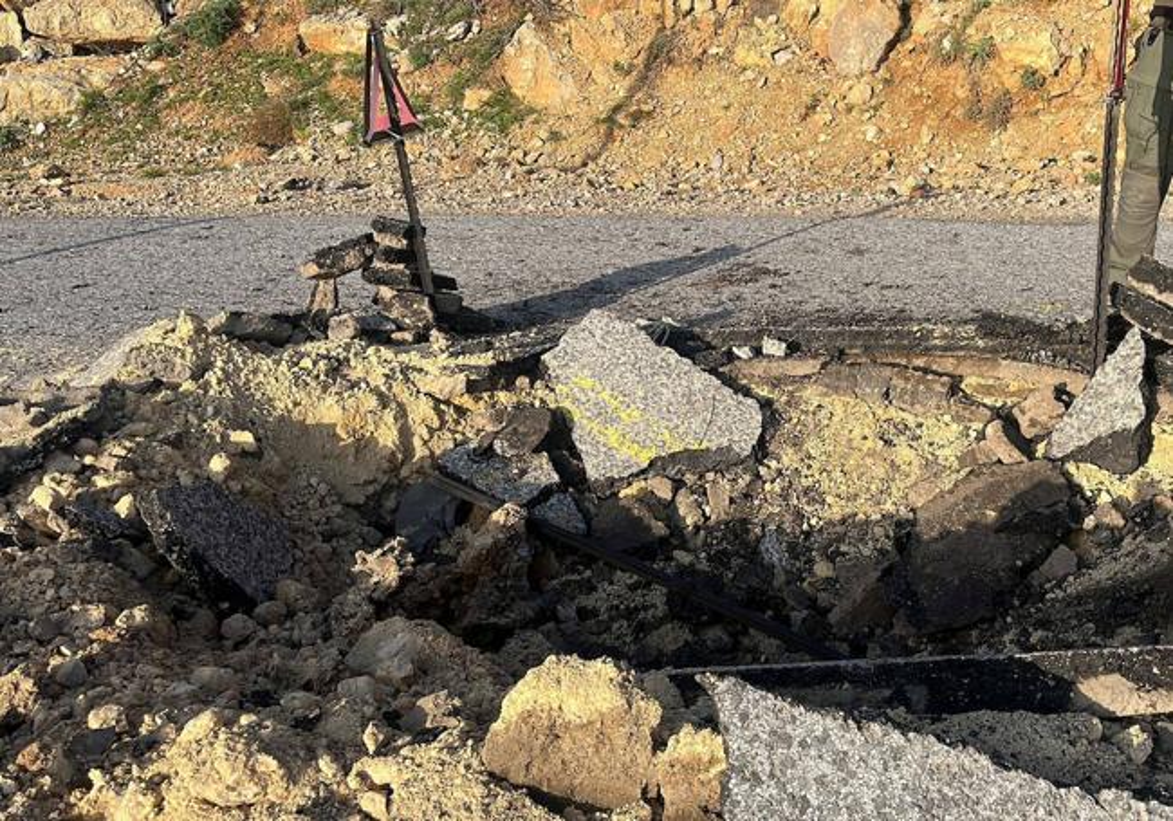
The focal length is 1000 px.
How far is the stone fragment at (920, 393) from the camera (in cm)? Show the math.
Opposite edges: (888, 383), (952, 396)
Physical span: about 36.6 cm
Span in pixels = sqrt((952 - 888)^2 + (396 - 383)^2) = 65 px
Distance from the camera = focal length * physical span / span in pixels = 1000 * 36.6 / 65 = 563.1 cm
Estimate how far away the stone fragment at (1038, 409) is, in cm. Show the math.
Opposite edges: (1022, 435), (1065, 400)
Physical span: about 30.2 cm
Span in pixels = sqrt((1065 - 1022)^2 + (435 - 400)^2) = 55 px
Distance from the camera = focal length * physical span / span in pixels = 1000 * 30.2 / 55 = 549.1 cm
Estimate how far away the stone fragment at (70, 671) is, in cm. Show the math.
Opposite edges: (51, 673), (88, 673)
Physical span: about 12.8 cm
Span in pixels = 88 - 51 = 37 px
Distance from the camera = focal length * physical span / span in pixels = 1000 * 12.8 / 37 = 345.9 cm
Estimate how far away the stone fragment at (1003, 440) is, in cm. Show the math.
Opposite edges: (989, 422), (1016, 463)
Physical span: about 25.9 cm
Span in pixels = sqrt((1016 - 989)^2 + (463 - 422)^2) = 49 px
Distance from the camera = focal length * physical span / span in pixels = 1000 * 25.9 / 49 = 528.6 cm
